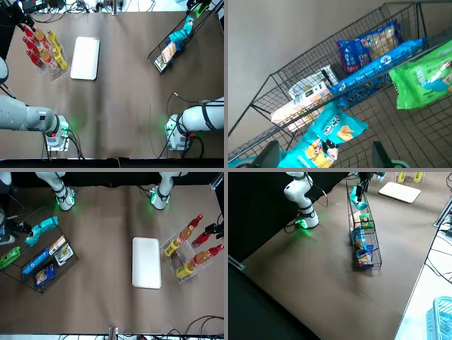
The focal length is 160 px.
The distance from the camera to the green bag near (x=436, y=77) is 164 millimeters.
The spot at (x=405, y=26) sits 509 millimeters from the camera.
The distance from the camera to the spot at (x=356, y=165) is 627 millimeters.
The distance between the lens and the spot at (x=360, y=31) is 518 millimeters.
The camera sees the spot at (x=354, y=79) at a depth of 357 millimeters.
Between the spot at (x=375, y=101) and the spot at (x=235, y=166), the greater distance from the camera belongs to the spot at (x=375, y=101).
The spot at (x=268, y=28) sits 527 millimeters from the camera.
